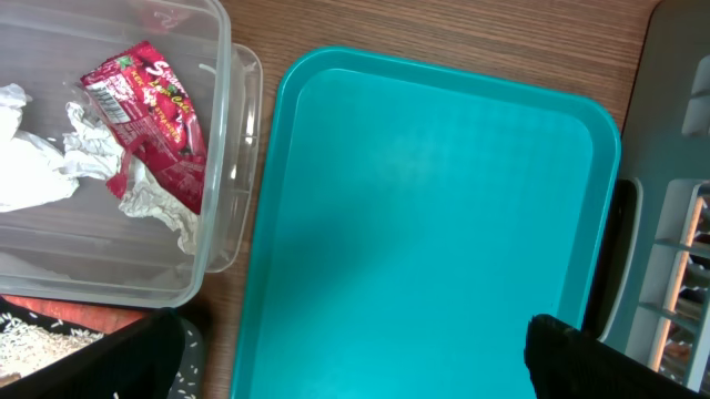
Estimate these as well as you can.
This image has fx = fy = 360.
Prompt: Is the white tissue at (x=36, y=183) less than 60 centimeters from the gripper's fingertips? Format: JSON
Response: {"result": true}

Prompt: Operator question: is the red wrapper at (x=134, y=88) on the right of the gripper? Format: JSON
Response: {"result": false}

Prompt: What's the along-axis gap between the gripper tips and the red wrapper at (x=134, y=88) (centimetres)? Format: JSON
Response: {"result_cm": 21.0}

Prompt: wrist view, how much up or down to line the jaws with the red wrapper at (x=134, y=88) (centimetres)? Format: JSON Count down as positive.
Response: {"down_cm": -3.0}

